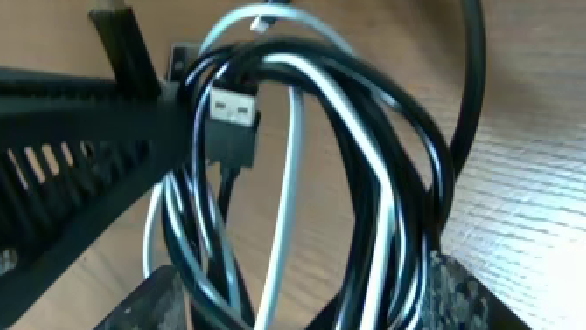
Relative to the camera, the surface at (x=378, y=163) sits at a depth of 13 cm.
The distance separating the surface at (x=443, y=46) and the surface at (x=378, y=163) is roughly 11 cm.
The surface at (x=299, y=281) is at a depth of 32 cm.
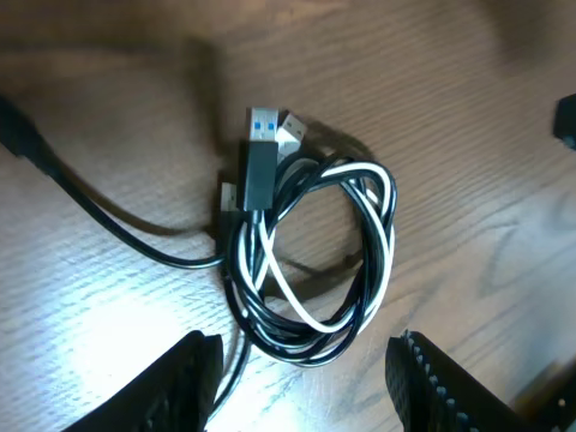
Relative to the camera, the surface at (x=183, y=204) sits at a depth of 18 cm.
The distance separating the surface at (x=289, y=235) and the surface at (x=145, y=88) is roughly 10 cm.
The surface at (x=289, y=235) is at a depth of 21 cm.
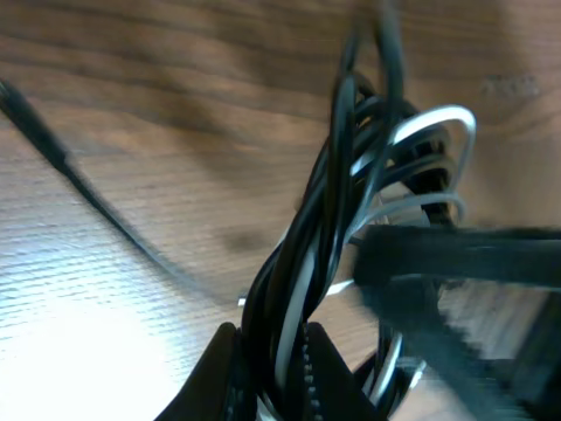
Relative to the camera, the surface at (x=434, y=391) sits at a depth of 35 cm.
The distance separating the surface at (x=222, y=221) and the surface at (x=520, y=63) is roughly 29 cm.
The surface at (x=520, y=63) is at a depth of 32 cm.
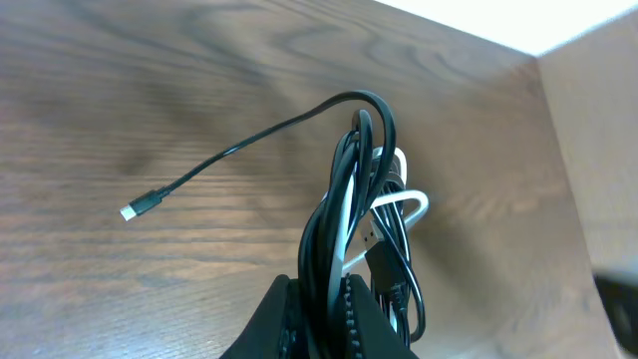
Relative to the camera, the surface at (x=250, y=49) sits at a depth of 35 cm.
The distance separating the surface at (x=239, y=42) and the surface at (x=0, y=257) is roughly 27 cm.
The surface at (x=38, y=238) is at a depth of 23 cm.
